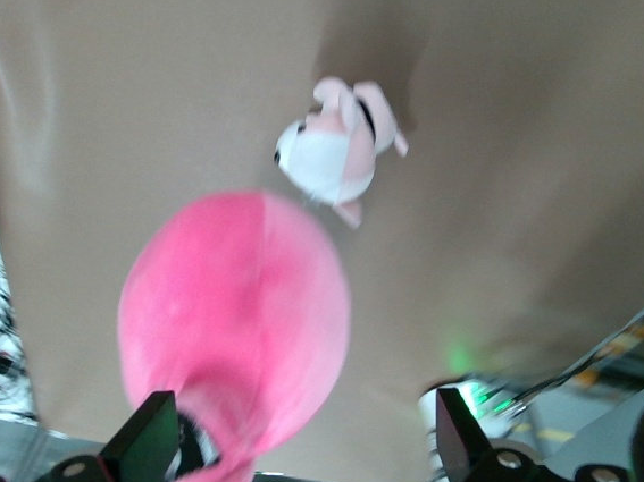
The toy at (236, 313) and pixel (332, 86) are 39.3 centimetres apart.
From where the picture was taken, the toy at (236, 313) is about 23.9 centimetres away.
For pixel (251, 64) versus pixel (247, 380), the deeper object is pixel (251, 64).
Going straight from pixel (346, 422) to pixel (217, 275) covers 103.1 centimetres.
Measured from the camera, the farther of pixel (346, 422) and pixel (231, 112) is pixel (346, 422).
